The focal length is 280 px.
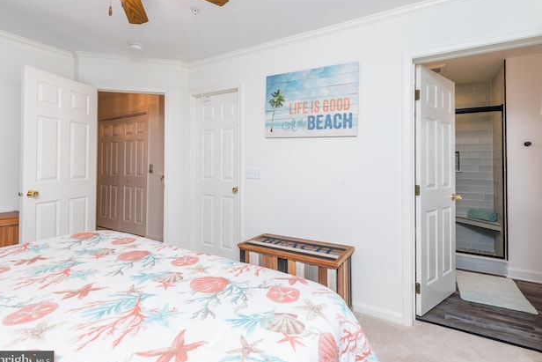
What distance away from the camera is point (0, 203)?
263 cm

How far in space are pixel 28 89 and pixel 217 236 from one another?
2169 millimetres

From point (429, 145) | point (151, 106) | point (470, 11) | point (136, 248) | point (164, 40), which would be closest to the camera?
point (136, 248)

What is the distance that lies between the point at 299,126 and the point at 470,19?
1.41 m

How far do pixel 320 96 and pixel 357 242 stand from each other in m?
1.28

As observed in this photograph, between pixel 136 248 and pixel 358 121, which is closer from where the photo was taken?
pixel 136 248

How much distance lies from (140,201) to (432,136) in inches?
160

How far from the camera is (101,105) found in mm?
5052

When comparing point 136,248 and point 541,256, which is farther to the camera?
point 541,256

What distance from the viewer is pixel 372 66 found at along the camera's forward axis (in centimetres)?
225

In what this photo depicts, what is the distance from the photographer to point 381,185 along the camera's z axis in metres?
2.21

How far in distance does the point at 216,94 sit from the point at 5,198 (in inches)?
88.6

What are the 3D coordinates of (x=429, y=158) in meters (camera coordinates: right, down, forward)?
(1.29, -0.18, 2.28)

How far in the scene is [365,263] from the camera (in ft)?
7.50

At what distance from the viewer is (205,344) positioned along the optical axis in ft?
2.30

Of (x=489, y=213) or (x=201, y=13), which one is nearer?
(x=201, y=13)

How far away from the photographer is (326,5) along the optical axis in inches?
82.1

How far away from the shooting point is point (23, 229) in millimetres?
2370

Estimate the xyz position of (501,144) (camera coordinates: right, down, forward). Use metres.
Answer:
(2.63, -0.42, 3.17)

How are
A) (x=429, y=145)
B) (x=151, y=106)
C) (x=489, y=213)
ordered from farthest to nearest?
(x=151, y=106)
(x=489, y=213)
(x=429, y=145)

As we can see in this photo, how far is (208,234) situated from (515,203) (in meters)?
3.38

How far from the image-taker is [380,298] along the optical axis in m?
2.23

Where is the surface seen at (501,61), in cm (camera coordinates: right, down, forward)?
(252, -131, 305)
